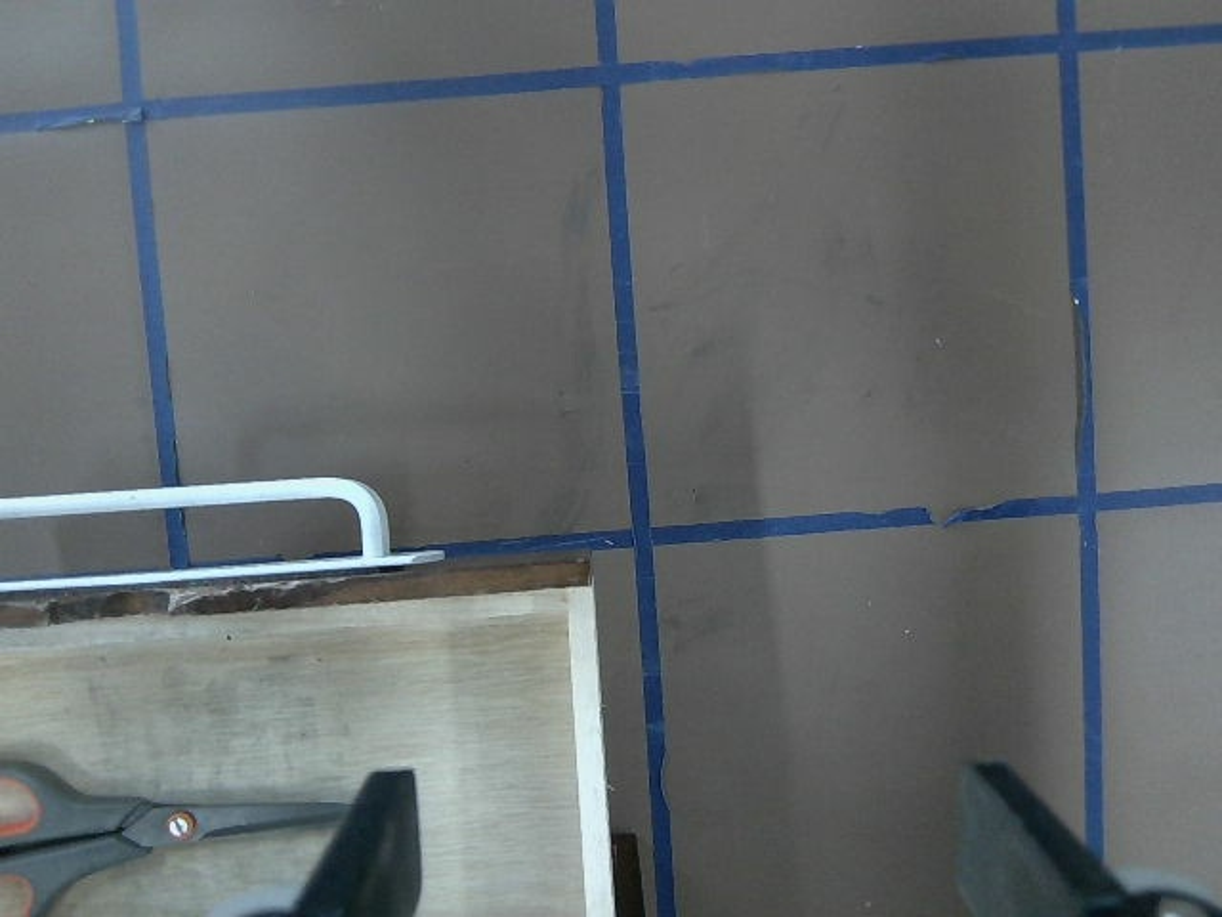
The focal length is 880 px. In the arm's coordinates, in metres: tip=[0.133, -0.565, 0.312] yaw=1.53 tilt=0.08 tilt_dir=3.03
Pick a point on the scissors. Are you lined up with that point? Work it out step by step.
Scissors: at (62, 835)
Where the gripper would land: (637, 557)
Offset right in the picture ≈ -0.234 m
Offset up in the picture ≈ -0.090 m
Picture right, in the arm's axes = (cos(yaw), sin(yaw)) = (cos(1.53), sin(1.53)) = (0.041, 0.999)
Picture up, in the arm's axes = (-sin(yaw), cos(yaw)) = (-0.999, 0.041)
Move = offset right × picture right + offset up × picture up = -0.234 × (0.041, 0.999) + (-0.090) × (-0.999, 0.041) = (0.080, -0.237) m
Target = tip + move = (0.133, -0.565) + (0.080, -0.237) = (0.213, -0.802) m
Length of the move = √(0.080² + (-0.237)²) = 0.250 m
Lined up (within 0.02 m)? 0.250 ≥ 0.02, so no
